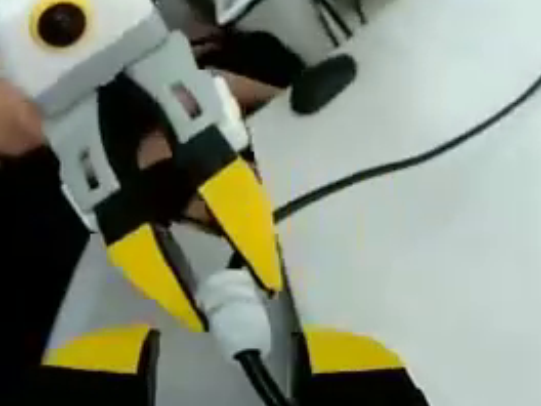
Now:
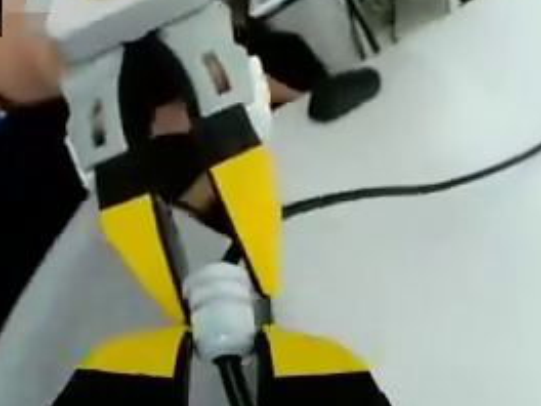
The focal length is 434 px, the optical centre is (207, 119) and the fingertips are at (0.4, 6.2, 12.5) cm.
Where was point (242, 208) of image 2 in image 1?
[233, 218]
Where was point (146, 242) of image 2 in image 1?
[154, 267]
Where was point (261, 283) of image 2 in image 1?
[264, 282]
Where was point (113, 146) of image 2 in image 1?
[106, 186]
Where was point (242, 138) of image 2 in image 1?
[221, 154]
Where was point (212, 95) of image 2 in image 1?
[186, 121]
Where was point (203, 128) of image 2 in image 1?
[184, 152]
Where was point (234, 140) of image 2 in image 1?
[214, 157]
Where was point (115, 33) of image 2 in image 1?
[87, 81]
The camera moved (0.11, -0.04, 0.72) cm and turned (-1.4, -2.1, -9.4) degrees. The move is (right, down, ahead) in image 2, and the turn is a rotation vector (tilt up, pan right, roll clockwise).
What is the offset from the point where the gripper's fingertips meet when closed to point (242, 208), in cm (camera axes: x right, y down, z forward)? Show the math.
Match in image 1: (233, 218)
Lens distortion: small
Without the rotation = (233, 218) rotated by (1.4, 2.1, 9.4) degrees = (233, 211)
Parallax in x = 233 - 242 = -9 px, too small to triangulate
Estimated depth ≈ 15.1 cm
Right of the camera = (x - centre x) × depth / focal length = (242 - 207) × 15.1 / 434 = 1.2 cm
Down from the camera = (y - centre y) × depth / focal length = (208 - 119) × 15.1 / 434 = 3.1 cm
Offset = (right, down, depth) - fingertips = (1.2, 3.1, 15.1) - (0.4, 6.2, 12.5) = (0.8, -3.1, 2.6) cm
Is that point where the fingertips would close? no
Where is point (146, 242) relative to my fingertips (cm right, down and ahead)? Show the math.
Match in image 1: (154, 267)
Lens distortion: small
Without the rotation = (154, 267) rotated by (1.4, 2.1, 9.4) degrees = (148, 245)
Parallax in y = 245 - 242 = 3 px, too small to triangulate
Estimated depth ≈ 14.8 cm
Right of the camera ≈ -2.1 cm
Down from the camera ≈ 4.4 cm
Offset = (right, down, depth) - fingertips = (-2.1, 4.4, 14.8) - (0.4, 6.2, 12.5) = (-2.5, -1.8, 2.3) cm
Is that point where the fingertips would close? no
